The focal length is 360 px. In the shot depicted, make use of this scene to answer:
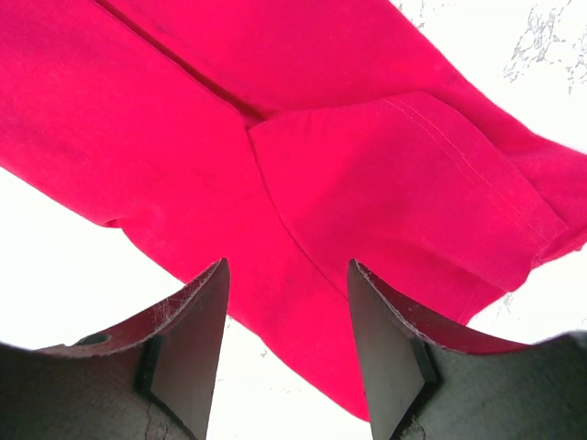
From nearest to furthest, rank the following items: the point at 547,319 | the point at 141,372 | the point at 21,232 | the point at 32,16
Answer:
1. the point at 141,372
2. the point at 32,16
3. the point at 21,232
4. the point at 547,319

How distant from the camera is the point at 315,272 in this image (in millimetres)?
252

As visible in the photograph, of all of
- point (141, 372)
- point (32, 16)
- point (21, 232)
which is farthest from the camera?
point (21, 232)

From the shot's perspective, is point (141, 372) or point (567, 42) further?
point (567, 42)

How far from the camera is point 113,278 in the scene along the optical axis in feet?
0.795

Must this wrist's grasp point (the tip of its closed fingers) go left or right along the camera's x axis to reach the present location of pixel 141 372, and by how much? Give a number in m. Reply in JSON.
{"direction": "left", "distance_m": 0.025}

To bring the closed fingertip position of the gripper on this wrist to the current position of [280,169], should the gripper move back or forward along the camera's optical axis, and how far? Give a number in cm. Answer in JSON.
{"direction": "forward", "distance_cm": 7.5}

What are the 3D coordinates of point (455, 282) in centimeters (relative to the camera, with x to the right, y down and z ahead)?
(11.4, 4.3, 25.0)

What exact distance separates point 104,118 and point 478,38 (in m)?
0.240

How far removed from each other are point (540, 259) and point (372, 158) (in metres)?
0.144

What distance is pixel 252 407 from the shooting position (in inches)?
10.92

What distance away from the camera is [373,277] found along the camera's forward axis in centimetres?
12.3

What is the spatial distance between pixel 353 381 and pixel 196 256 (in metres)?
0.153

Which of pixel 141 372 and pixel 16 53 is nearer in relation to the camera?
pixel 141 372

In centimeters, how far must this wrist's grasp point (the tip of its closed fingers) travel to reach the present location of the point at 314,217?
9.0

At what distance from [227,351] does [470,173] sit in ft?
0.685

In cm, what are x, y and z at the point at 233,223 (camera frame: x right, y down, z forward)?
(-3.8, 0.2, 23.6)

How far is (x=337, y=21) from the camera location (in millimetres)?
214

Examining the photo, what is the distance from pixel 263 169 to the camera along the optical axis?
22.4cm

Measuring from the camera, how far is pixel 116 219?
0.727ft

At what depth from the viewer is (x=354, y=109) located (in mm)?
217

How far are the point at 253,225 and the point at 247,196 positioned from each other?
0.79 inches

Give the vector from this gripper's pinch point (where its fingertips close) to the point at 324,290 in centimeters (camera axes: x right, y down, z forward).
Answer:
(2.5, 2.9, 10.6)

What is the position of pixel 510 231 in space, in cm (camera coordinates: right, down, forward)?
(14.3, 0.7, 23.2)

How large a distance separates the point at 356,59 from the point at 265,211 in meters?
0.111

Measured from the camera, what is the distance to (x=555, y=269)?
0.903 ft

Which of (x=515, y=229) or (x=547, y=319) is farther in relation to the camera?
(x=547, y=319)
